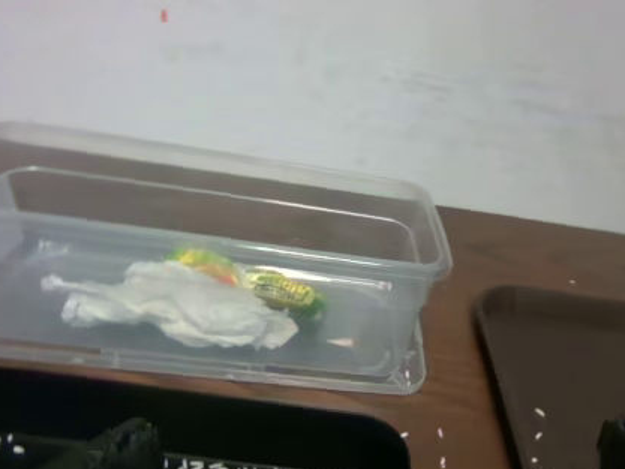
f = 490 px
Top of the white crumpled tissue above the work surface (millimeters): 67
